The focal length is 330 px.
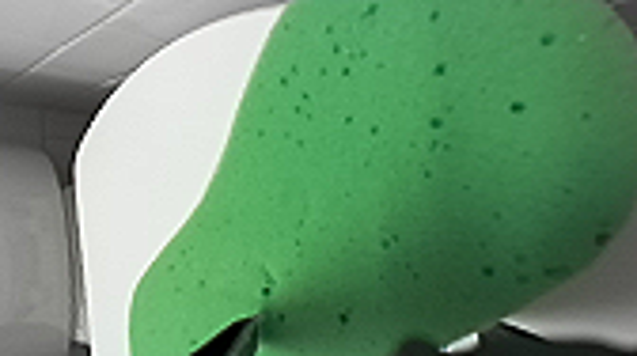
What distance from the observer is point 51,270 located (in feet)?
1.13

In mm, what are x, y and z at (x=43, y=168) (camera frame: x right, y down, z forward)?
(-288, -14, 357)

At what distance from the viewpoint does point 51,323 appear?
0.34 m

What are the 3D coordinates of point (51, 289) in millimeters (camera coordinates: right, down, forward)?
(-269, 113, 342)

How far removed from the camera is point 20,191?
339mm

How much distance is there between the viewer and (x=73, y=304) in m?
0.35

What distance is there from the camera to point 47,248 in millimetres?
345

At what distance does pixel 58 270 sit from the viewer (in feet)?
1.14

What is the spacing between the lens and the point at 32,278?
33.3 centimetres

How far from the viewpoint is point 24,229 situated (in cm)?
33.5

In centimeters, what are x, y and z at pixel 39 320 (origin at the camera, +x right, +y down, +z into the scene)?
(-27.3, 14.1, 33.3)

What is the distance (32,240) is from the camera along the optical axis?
1.107 ft
